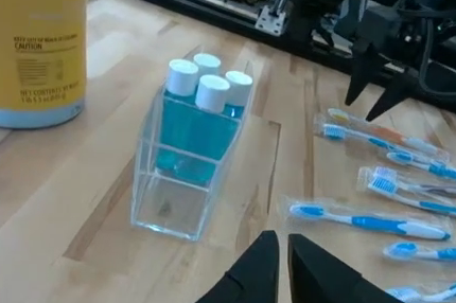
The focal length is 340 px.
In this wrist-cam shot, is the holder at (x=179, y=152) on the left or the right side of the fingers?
Left.
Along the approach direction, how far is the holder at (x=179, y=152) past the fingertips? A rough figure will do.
Approximately 7 in.
